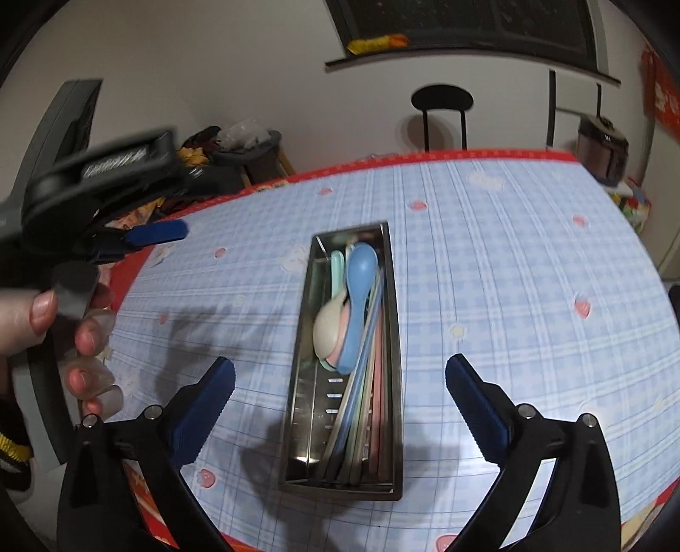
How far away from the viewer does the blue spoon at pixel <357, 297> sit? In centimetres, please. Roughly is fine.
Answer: approximately 27 cm
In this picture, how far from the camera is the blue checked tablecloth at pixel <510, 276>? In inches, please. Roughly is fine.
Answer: approximately 10 in
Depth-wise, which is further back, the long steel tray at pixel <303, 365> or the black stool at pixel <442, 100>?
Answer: the black stool
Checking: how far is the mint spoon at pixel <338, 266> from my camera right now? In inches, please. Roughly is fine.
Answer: approximately 13 in
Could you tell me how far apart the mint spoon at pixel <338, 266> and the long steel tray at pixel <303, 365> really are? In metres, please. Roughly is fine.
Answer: approximately 0.14 m
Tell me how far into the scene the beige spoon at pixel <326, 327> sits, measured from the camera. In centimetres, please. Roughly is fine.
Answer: approximately 25 cm
